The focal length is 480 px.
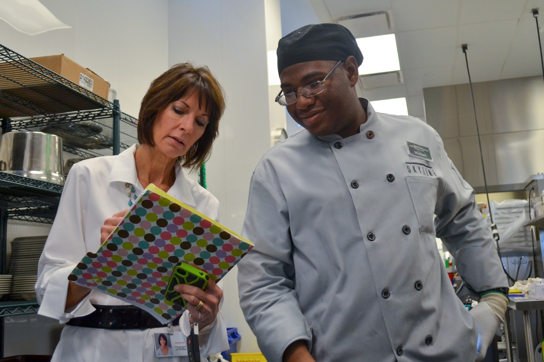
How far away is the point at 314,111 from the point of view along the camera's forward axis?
1188 millimetres

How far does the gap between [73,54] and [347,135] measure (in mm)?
2096

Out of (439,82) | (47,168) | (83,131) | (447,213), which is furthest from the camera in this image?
(439,82)

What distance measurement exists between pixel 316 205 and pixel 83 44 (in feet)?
7.54

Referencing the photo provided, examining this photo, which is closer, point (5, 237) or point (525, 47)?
point (5, 237)

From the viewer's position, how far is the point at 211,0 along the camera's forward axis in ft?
13.6

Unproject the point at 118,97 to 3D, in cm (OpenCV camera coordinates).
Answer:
(-103, -56, 323)

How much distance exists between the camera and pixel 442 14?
443cm

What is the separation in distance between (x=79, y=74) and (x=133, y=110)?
1.18 m

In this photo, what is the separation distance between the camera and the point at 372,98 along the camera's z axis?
6.24m

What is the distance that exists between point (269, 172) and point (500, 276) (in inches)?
26.3

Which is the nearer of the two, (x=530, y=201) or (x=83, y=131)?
(x=83, y=131)

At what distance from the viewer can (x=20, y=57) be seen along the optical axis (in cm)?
189

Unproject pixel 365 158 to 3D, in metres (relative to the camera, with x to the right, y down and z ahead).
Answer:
(0.23, -0.06, 1.19)

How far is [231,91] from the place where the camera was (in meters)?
3.91

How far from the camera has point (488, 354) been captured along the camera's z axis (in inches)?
116

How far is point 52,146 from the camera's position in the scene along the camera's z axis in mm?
2025

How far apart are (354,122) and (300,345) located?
576 mm

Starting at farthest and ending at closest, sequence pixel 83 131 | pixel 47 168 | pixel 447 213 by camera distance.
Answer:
1. pixel 83 131
2. pixel 47 168
3. pixel 447 213

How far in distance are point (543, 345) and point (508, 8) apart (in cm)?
298

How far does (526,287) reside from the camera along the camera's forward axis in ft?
11.3

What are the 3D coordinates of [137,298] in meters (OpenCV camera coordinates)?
(-0.30, 0.27, 1.09)

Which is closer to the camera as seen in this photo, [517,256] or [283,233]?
[283,233]
